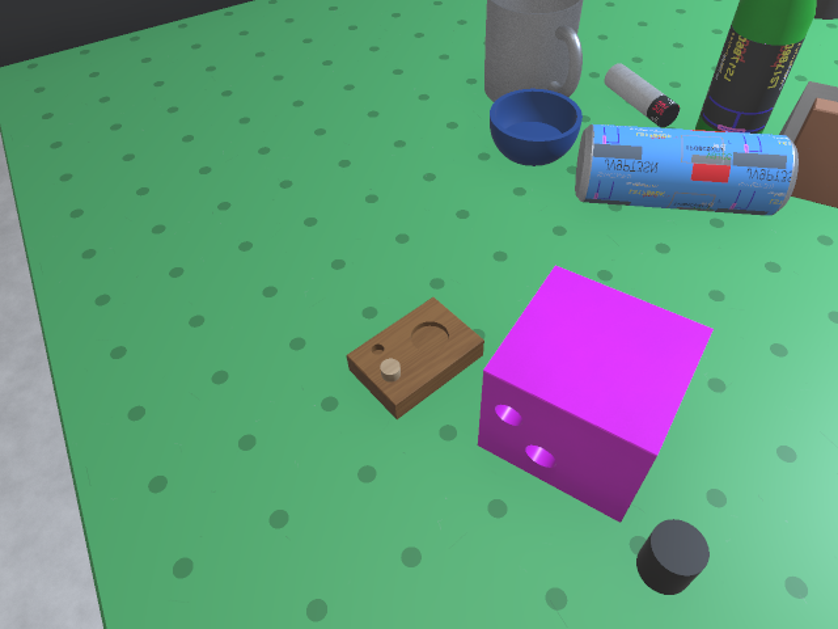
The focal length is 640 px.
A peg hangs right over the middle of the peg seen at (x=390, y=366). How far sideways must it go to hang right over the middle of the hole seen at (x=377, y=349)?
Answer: about 0.7in
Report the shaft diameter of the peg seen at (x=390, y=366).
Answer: about 0.4in
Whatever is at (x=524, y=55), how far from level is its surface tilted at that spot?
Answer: about 89 deg
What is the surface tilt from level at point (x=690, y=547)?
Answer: about 0 deg
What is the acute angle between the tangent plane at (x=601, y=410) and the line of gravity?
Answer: about 90 deg
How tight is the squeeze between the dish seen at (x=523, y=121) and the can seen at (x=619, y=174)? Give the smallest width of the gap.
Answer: about 0.4in
